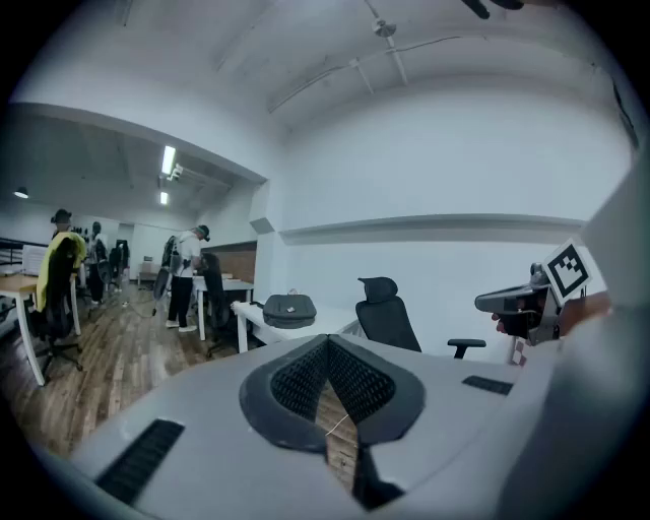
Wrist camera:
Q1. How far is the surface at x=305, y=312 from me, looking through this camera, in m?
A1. approximately 0.90 meters

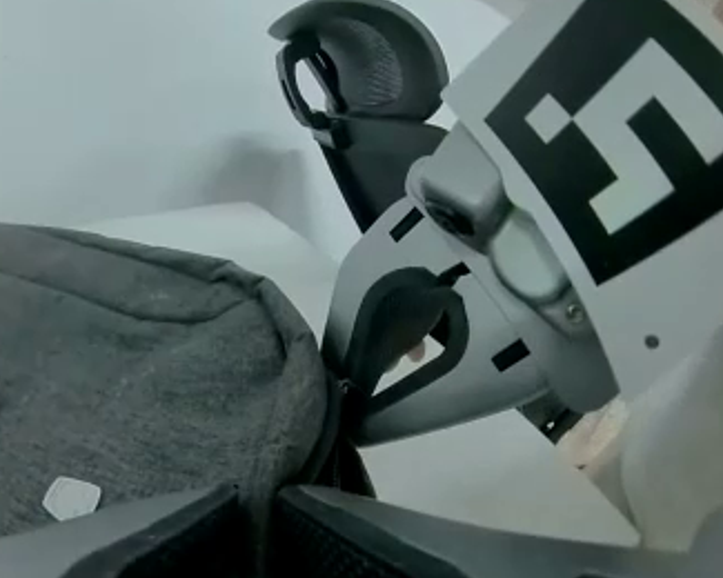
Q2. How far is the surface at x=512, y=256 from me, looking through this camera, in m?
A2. approximately 0.10 meters

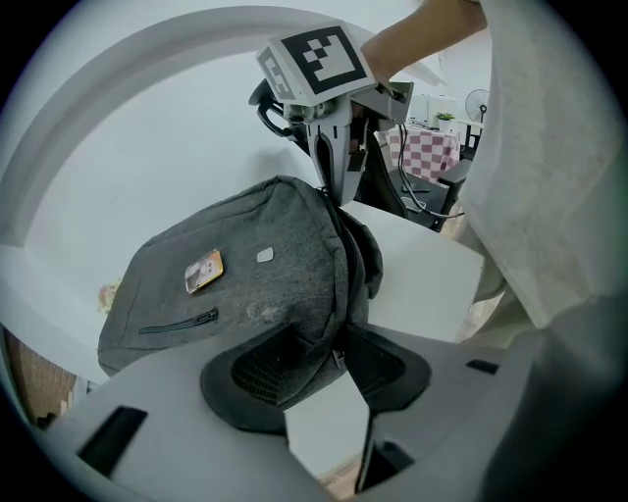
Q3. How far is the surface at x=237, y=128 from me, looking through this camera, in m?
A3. approximately 0.48 meters

